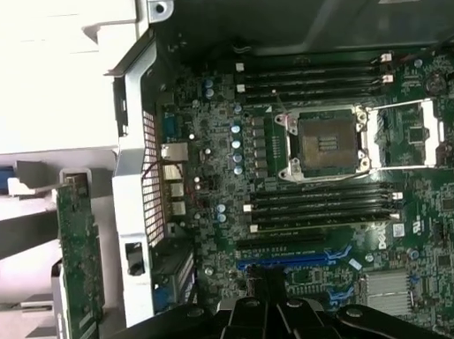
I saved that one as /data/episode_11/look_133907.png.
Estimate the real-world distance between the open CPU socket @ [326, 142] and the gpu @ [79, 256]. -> roughly 26 cm
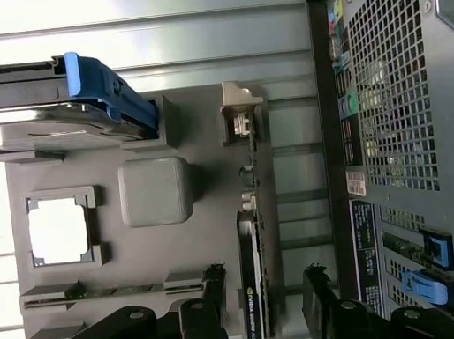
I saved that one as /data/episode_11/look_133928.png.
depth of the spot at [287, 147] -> roughly 29 cm
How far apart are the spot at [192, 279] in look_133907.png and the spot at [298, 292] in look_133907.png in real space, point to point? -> roughly 11 cm
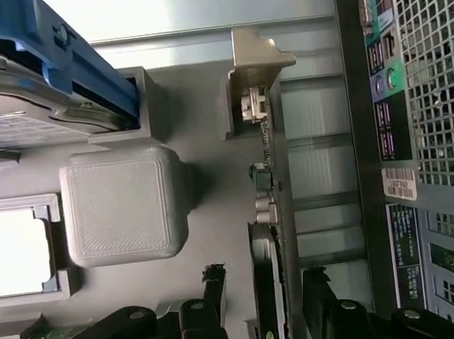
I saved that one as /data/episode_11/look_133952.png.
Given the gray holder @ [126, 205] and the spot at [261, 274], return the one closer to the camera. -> the gray holder @ [126, 205]
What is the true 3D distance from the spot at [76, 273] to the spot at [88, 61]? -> roughly 15 cm
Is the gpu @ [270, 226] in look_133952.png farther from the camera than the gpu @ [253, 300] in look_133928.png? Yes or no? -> no
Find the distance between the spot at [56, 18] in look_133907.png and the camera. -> roughly 38 cm
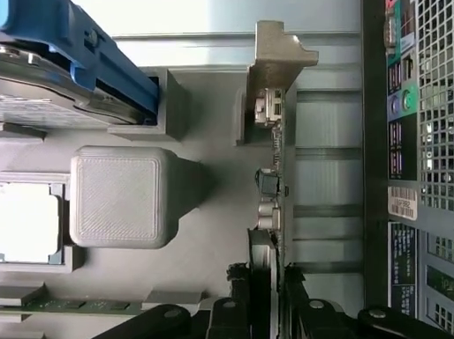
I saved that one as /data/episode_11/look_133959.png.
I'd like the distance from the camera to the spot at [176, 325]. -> roughly 9 cm
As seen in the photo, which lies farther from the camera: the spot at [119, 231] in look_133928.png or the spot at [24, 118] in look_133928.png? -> the spot at [119, 231] in look_133928.png
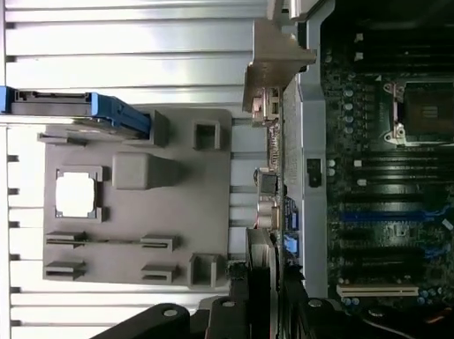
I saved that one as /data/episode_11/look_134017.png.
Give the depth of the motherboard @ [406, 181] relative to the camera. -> roughly 37 cm
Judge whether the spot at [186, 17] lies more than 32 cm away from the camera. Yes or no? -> yes
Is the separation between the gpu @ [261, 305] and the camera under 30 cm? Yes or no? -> yes
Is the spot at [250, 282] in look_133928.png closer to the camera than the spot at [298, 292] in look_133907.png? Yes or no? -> yes
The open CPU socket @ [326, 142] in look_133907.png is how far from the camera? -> roughly 35 cm
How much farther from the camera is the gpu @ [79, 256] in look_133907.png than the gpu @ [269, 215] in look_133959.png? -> 17 cm
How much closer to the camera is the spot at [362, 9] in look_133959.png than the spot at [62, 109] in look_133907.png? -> 16 cm
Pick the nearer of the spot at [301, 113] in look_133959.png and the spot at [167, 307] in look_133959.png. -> the spot at [167, 307] in look_133959.png
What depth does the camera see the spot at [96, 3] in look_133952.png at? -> roughly 24 cm
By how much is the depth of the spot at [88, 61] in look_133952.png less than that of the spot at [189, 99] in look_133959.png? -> 12 cm
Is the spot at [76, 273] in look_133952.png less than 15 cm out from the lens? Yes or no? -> no
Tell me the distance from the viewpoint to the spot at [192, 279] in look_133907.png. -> roughly 34 cm
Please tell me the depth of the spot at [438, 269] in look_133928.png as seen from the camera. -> roughly 16 cm
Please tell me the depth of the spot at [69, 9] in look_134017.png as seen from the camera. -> roughly 43 cm
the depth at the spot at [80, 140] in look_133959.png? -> roughly 24 cm
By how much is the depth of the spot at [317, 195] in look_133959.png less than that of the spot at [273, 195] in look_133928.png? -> 5 cm
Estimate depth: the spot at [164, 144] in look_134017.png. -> roughly 41 cm
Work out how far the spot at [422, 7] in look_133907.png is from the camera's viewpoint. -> roughly 26 cm
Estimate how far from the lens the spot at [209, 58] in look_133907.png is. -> roughly 34 cm
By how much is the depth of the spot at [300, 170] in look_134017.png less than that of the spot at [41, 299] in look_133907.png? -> 11 cm
